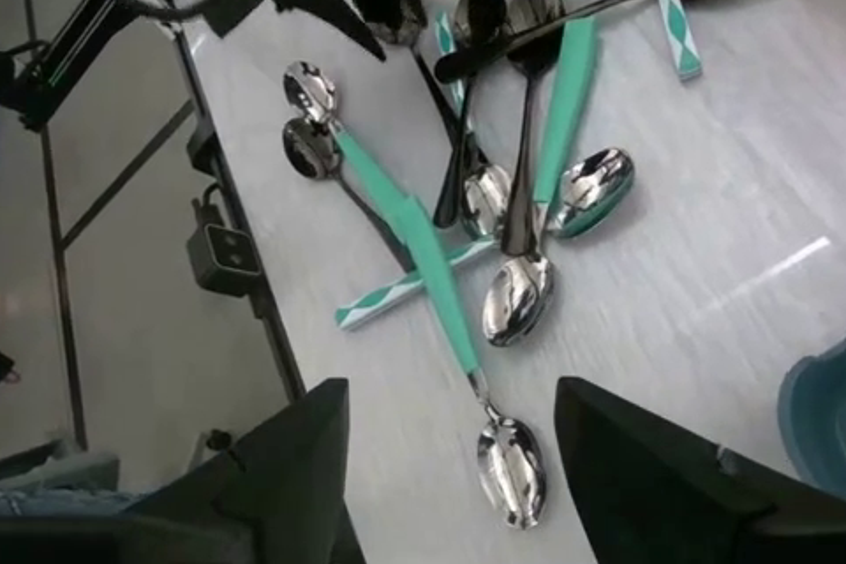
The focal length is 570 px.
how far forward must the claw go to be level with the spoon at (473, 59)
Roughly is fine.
About 30 cm.
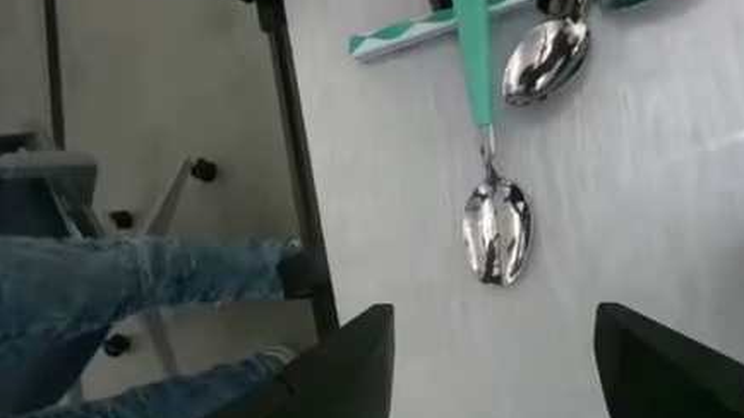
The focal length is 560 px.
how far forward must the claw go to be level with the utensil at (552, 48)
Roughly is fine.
About 20 cm.
